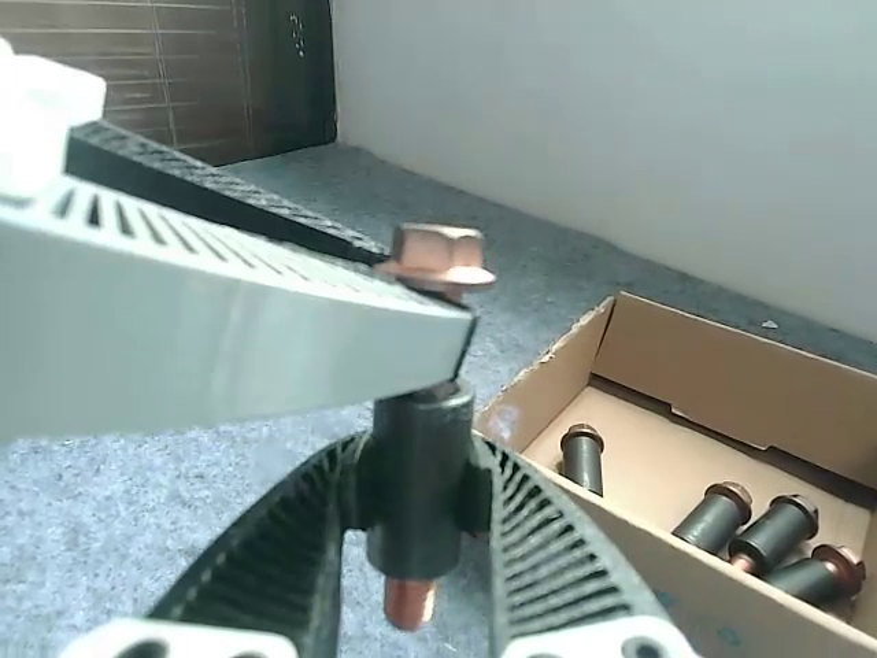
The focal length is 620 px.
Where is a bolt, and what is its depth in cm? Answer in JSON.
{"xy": [436, 259], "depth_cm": 10.6}
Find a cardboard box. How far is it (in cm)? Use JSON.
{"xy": [689, 396], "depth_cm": 33.2}
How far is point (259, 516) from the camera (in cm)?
9.5
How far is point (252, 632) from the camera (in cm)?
7.4
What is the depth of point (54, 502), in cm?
27.6
